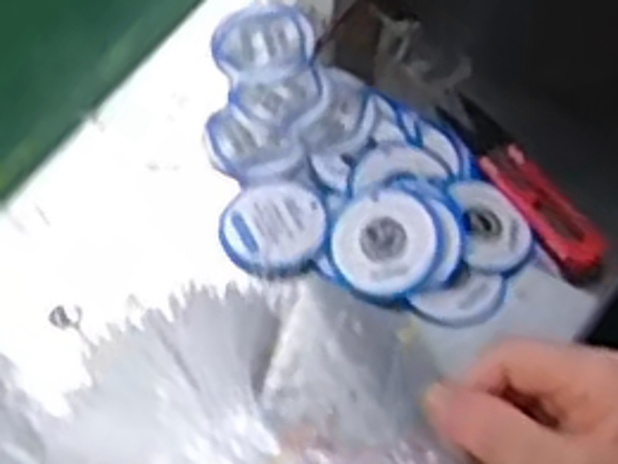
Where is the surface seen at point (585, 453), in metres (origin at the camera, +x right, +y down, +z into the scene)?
(0.097, 0.077, 0.476)

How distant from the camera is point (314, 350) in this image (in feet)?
1.82

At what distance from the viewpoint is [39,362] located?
539mm

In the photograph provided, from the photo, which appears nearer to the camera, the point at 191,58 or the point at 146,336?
the point at 146,336

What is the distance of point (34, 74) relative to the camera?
0.64m

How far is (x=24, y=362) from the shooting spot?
0.54 m

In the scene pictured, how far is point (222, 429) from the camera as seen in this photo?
1.671 ft

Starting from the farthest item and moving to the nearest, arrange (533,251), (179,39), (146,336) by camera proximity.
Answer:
(179,39) > (533,251) > (146,336)

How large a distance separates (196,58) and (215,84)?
0.02 m

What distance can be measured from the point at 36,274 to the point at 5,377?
0.160 feet

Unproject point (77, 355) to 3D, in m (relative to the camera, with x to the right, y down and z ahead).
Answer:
(-0.094, 0.050, 0.538)

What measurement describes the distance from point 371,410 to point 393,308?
0.05 m

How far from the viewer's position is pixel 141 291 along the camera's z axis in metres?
0.56

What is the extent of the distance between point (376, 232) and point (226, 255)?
6.5 centimetres

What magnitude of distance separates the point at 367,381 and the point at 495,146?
13.8 cm

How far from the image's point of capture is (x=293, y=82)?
2.048 feet

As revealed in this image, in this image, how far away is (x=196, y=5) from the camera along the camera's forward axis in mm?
659

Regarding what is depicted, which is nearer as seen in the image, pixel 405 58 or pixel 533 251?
pixel 533 251

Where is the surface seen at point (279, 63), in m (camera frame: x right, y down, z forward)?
(-0.014, -0.078, 0.630)

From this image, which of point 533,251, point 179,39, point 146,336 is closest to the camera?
point 146,336

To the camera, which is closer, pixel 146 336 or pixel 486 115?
pixel 146 336

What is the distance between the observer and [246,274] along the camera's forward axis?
0.57 metres
